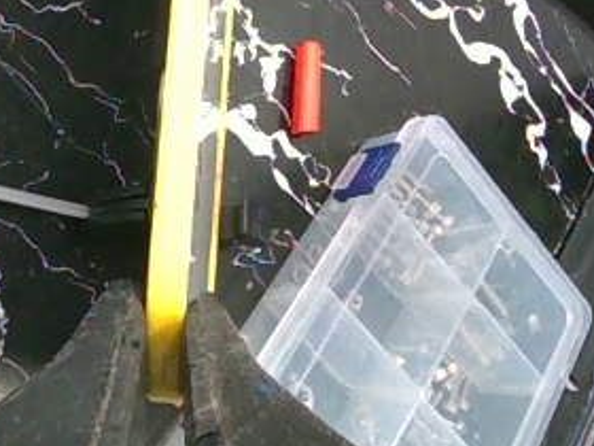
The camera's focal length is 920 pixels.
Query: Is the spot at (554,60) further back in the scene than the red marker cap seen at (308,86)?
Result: yes
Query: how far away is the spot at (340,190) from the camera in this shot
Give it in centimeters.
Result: approx. 40.1 centimeters
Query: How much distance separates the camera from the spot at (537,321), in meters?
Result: approx. 0.427 meters
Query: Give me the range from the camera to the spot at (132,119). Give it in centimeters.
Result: approx. 35.2 centimeters
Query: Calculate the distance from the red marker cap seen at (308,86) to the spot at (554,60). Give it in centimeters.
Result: approx. 19.2 centimeters
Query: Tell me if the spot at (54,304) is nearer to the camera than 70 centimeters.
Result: yes
